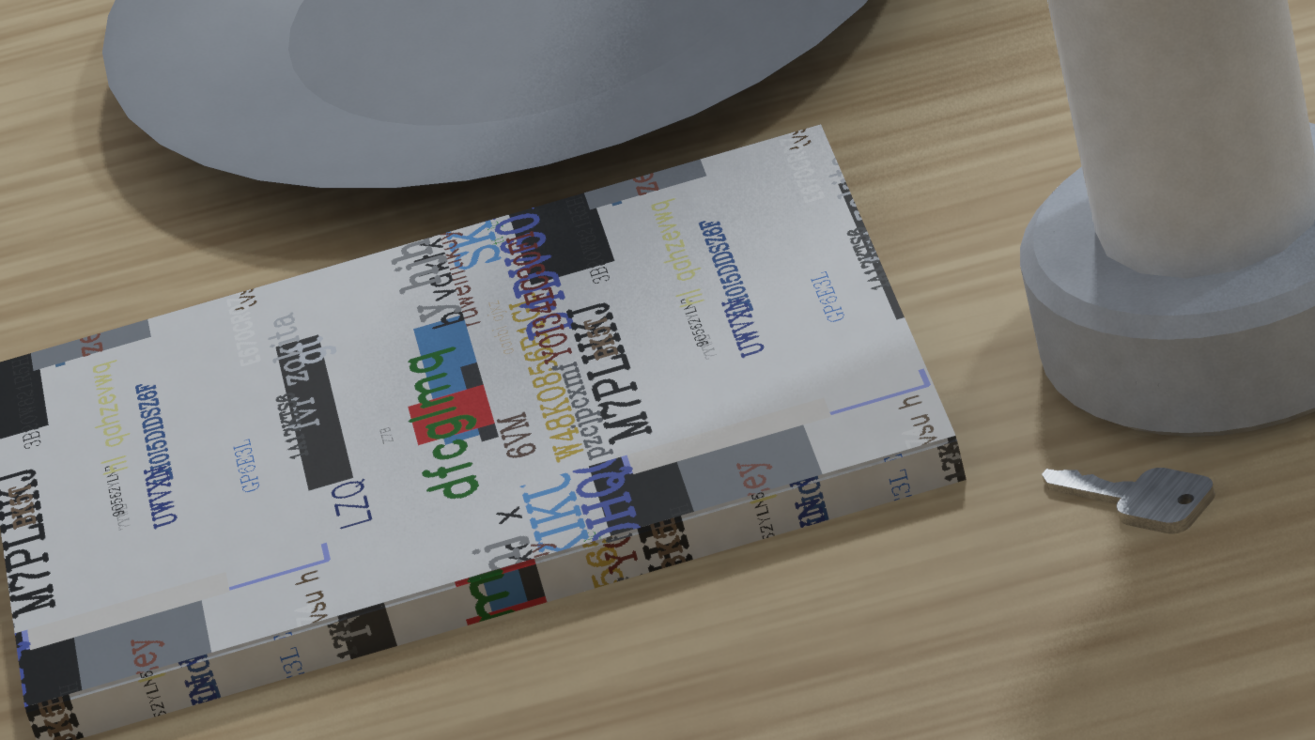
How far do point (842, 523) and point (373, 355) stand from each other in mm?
148

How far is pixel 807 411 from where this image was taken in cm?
125.2

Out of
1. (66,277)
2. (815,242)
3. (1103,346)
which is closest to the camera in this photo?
(1103,346)

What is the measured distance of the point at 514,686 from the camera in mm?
1208

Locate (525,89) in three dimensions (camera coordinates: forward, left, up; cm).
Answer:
(142.6, 3.6, 7.7)

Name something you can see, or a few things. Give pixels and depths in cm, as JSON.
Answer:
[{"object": "book", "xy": [454, 434], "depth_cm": 127.7}]

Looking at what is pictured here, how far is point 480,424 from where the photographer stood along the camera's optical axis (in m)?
1.278

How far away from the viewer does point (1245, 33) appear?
1190 millimetres

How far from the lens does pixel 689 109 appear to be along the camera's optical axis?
1372 mm

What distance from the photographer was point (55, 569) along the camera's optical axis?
1267 millimetres

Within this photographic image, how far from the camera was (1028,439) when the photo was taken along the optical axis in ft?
4.080

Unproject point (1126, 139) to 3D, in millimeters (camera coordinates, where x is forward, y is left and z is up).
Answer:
(1206, -109, 53)

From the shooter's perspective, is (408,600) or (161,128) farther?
(161,128)

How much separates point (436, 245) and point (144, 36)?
0.538 feet

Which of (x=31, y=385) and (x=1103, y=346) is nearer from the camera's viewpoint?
(x=1103, y=346)

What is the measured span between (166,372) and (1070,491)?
0.820 ft

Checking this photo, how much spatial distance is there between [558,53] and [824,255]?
0.524 ft

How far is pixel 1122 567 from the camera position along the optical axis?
3.915 ft
